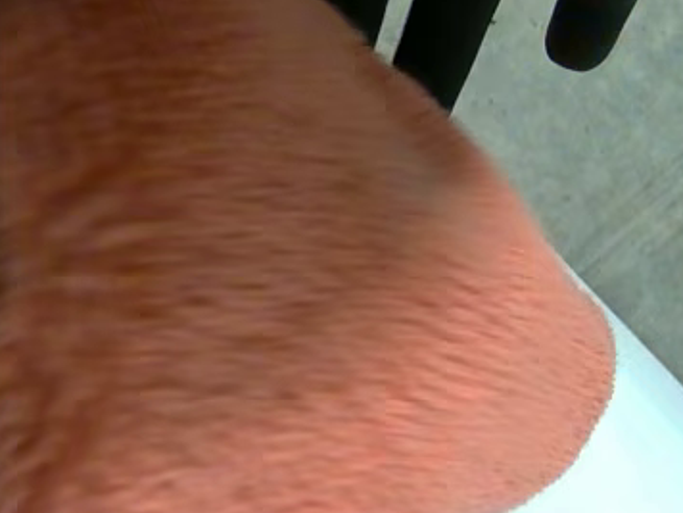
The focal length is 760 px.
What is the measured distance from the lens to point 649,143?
2.037 ft

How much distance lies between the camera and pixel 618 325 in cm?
59.0

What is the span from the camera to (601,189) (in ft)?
2.089

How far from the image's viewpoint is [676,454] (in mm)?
398

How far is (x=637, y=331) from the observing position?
618 millimetres

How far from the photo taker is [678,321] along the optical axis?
605mm

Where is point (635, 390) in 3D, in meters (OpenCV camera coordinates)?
(0.164, 0.075, 0.445)

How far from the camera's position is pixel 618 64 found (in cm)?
63.5

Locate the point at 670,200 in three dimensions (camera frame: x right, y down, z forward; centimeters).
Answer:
(25.1, -4.3, 61.1)

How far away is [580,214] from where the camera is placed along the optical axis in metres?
0.643

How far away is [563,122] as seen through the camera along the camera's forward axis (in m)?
0.654

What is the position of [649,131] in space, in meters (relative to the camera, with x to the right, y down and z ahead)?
(0.240, -0.099, 0.621)
